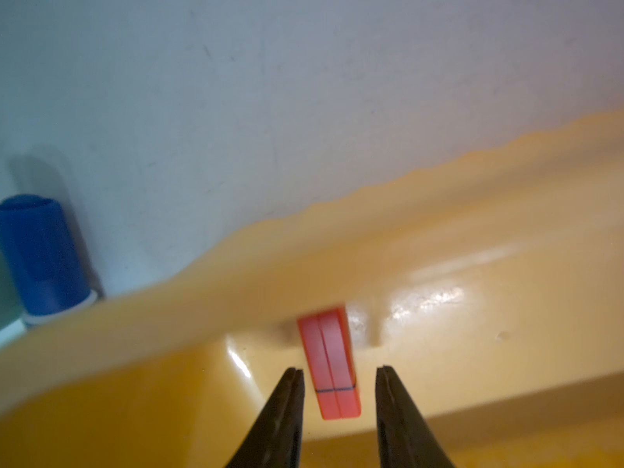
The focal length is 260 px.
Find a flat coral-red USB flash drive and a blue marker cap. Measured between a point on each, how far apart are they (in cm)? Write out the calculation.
Flat coral-red USB flash drive: pixel (332, 365), depth ≈ 9.9 cm
Blue marker cap: pixel (40, 255), depth ≈ 8.1 cm
Gap in the image plane ≈ 9.9 cm
Depth gap = 9.9 - 8.1 = 1.8 cm
Straight-line distance = sqrt(gap in the image plane^2 + depth gap^2) = sqrt(9.9^2 + 1.8^2) = 10.1 cm
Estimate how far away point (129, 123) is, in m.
0.079
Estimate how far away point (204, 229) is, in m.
0.091
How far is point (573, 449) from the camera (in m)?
0.126
